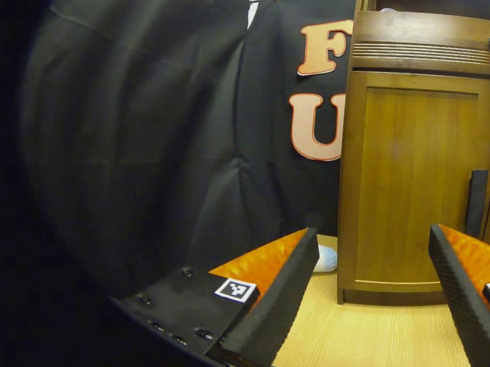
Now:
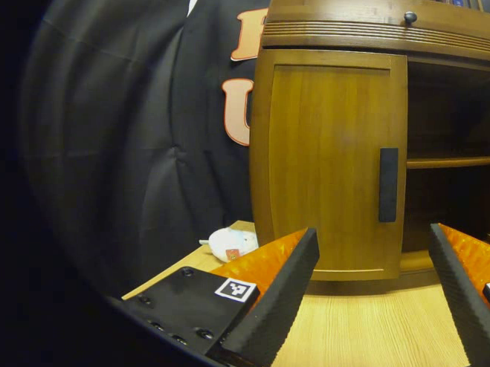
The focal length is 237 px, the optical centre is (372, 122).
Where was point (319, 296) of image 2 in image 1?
[388, 306]
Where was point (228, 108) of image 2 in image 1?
[295, 122]
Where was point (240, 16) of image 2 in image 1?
[304, 30]
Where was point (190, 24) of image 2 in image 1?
[251, 37]
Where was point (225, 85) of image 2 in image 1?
[292, 99]
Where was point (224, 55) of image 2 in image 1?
[290, 69]
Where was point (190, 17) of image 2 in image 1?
[251, 29]
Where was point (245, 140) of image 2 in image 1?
[313, 154]
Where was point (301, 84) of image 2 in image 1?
[395, 107]
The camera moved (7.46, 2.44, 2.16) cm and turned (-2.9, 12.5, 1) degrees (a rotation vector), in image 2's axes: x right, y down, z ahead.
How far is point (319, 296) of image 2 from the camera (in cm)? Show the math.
In image 1: (388, 306)
Lens distortion: too large to triangulate
Estimated depth: about 41.9 cm
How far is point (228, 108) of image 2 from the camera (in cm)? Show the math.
In image 1: (295, 122)
Lens distortion: too large to triangulate
Estimated depth: about 90.4 cm
